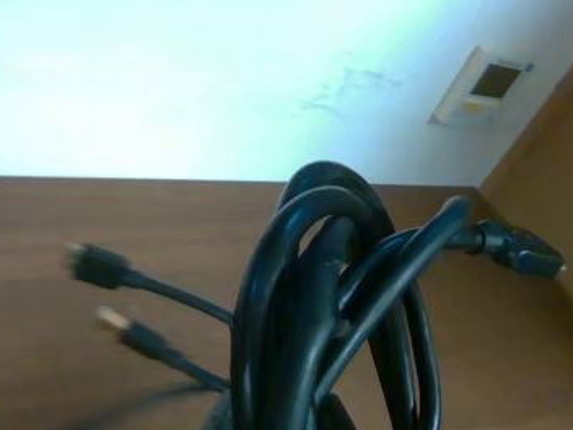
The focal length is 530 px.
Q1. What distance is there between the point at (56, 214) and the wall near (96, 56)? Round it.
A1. 17 centimetres

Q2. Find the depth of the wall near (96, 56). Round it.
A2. 53 centimetres

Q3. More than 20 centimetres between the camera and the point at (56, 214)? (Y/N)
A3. Y

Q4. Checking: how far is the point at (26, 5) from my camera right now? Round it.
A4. 48 centimetres

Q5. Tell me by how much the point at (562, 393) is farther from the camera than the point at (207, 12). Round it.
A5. 13 centimetres

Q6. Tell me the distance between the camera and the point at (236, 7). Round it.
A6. 56 centimetres

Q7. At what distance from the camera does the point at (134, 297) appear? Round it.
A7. 54 centimetres

